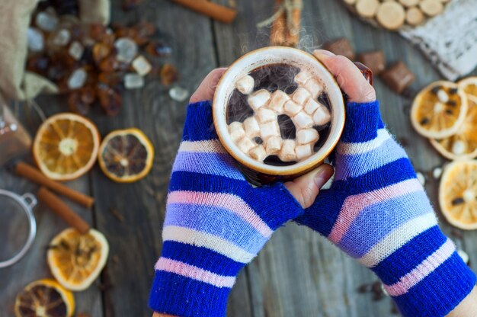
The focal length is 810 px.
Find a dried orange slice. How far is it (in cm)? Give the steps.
Position in the image: (65, 146)
Opposite edges: (45, 174), (87, 119)
Size in pixels = sqrt((87 - 45)^2 + (174 - 119)^2) = 69 px
Physical size ≈ 6.2 cm
Depth = focal length * physical size / size in pixels = 810 * 6.2 / 69 = 72.8 cm
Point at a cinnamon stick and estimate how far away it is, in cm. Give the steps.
Position in the image: (52, 184)
Opposite edges: (15, 166), (92, 204)
Size in pixels = sqrt((92 - 15)^2 + (204 - 166)^2) = 86 px
Physical size ≈ 7.6 cm
Depth = focal length * physical size / size in pixels = 810 * 7.6 / 86 = 71.6 cm
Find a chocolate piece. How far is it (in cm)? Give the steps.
Position in the image: (340, 48)
Opposite edges: (326, 43), (353, 52)
Size in pixels = sqrt((353 - 326)^2 + (52 - 43)^2) = 28 px
Physical size ≈ 2.5 cm
Depth = focal length * physical size / size in pixels = 810 * 2.5 / 28 = 72.3 cm
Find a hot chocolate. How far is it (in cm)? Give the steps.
Position in the image: (279, 114)
Opposite edges: (225, 112), (331, 116)
Size in pixels = sqrt((331 - 225)^2 + (116 - 112)^2) = 106 px
Physical size ≈ 6.8 cm
Depth = focal length * physical size / size in pixels = 810 * 6.8 / 106 = 52.0 cm
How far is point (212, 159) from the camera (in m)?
0.553
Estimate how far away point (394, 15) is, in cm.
72.7
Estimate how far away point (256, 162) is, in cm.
51.6
